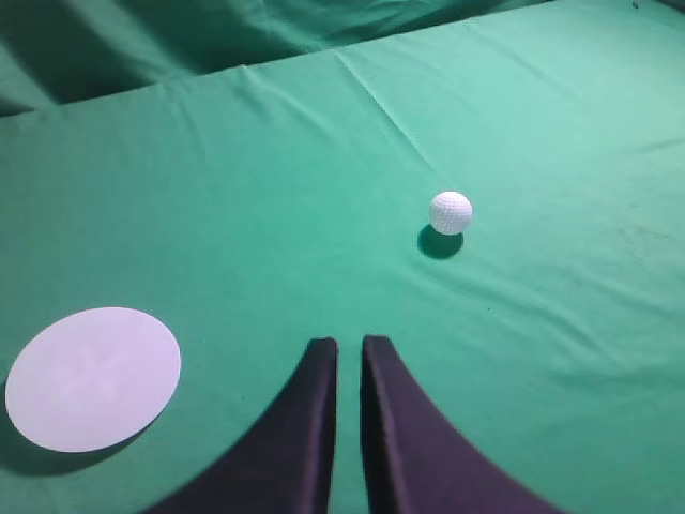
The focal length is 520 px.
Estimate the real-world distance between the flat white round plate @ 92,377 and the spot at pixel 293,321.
15.3 cm

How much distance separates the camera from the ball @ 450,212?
46.6 cm

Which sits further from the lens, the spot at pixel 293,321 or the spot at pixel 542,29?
The spot at pixel 542,29

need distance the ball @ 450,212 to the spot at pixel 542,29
44.4 cm

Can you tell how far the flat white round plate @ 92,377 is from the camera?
38.9 cm

